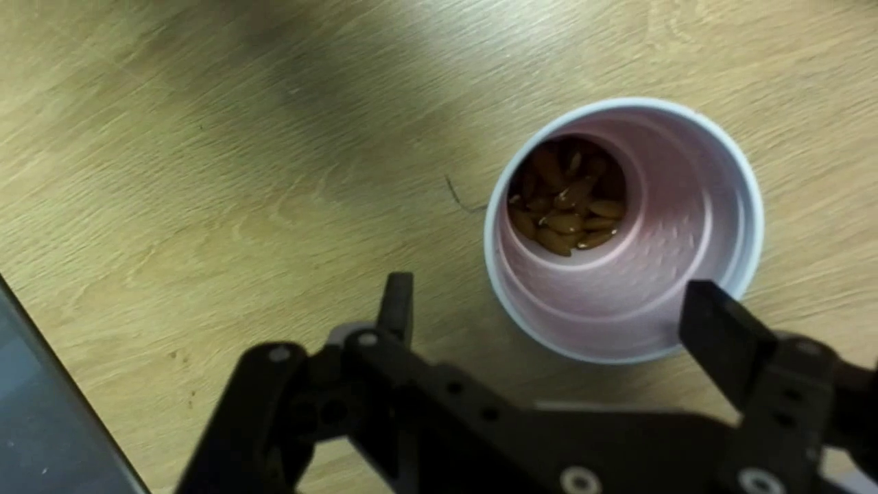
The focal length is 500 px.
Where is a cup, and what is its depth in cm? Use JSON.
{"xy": [592, 300], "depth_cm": 24.2}
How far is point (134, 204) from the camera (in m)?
0.314
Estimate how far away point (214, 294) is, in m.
0.325
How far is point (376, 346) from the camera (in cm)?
11.4
